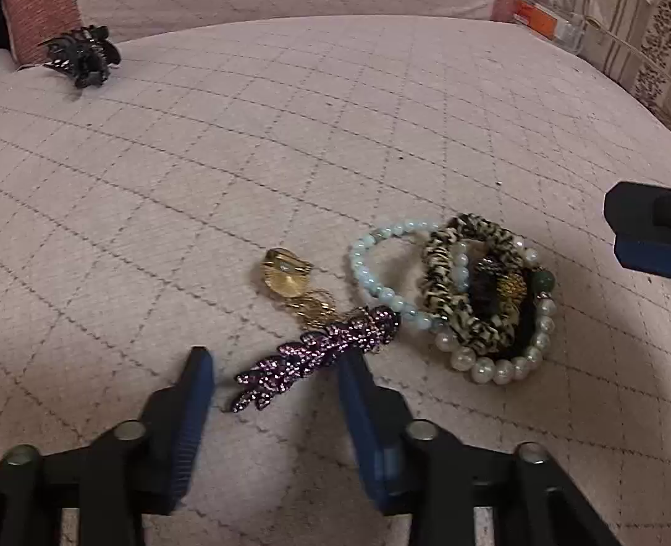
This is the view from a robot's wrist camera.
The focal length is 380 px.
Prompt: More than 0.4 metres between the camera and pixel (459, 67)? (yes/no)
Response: No.

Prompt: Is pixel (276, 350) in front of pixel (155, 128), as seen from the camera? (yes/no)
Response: Yes.

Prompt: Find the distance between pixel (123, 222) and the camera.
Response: Approximately 0.150 metres.

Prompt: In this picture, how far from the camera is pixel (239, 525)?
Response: Approximately 0.092 metres.

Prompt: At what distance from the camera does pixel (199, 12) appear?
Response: Approximately 0.338 metres.

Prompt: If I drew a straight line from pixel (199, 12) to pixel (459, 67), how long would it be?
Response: Approximately 0.292 metres.

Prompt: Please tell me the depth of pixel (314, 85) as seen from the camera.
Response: Approximately 0.246 metres.

